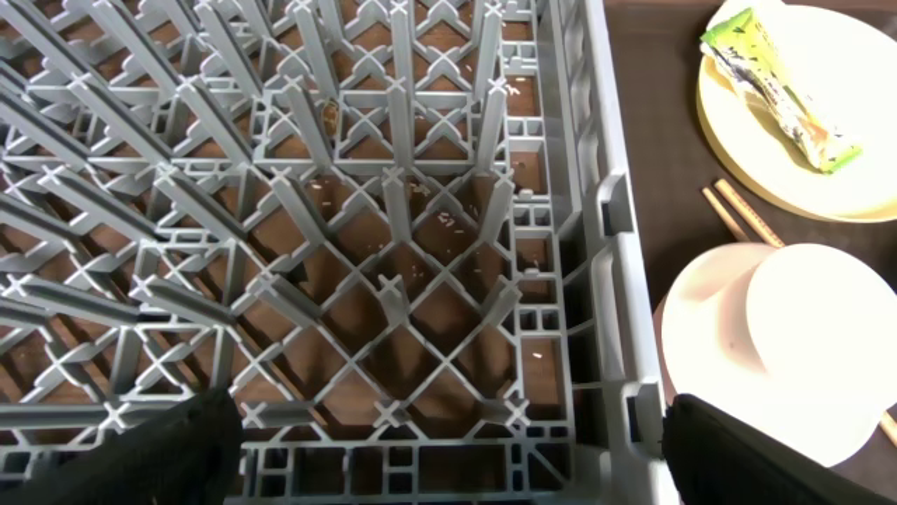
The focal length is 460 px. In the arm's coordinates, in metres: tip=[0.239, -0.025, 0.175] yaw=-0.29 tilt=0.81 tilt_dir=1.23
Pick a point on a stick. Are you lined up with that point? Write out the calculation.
Stick: pixel (723, 187)
Going straight down, the gripper lands at: (431, 417)
Gap right in the image ≈ 0.199 m
Gap up in the image ≈ 0.151 m
Image right, in the arm's axes = (cos(yaw), sin(yaw)) = (cos(-0.29), sin(-0.29)) = (0.958, -0.286)
Image up, in the arm's axes = (-sin(yaw), cos(yaw)) = (0.286, 0.958)
Move = gap right × image right + gap up × image up = 0.199 × (0.958, -0.286) + 0.151 × (0.286, 0.958) = (0.234, 0.088) m
Target = tip + move = (0.239, -0.025) + (0.234, 0.088) = (0.473, 0.063) m
Distance to move = √(0.234² + 0.088²) = 0.250 m
Lined up (within 0.02 m)? 0.250 ≥ 0.02, so no
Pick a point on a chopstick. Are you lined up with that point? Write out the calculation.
Chopstick: pixel (749, 215)
Going straight down, the gripper lands at: (431, 417)
Gap right in the image ≈ 0.214 m
Gap up in the image ≈ 0.131 m
Image right, in the arm's axes = (cos(yaw), sin(yaw)) = (cos(-0.29), sin(-0.29)) = (0.958, -0.286)
Image up, in the arm's axes = (-sin(yaw), cos(yaw)) = (0.286, 0.958)
Move = gap right × image right + gap up × image up = 0.214 × (0.958, -0.286) + 0.131 × (0.286, 0.958) = (0.242, 0.064) m
Target = tip + move = (0.239, -0.025) + (0.242, 0.064) = (0.481, 0.039) m
Distance to move = √(0.242² + 0.064²) = 0.250 m
Lined up (within 0.02 m)? 0.250 ≥ 0.02, so no
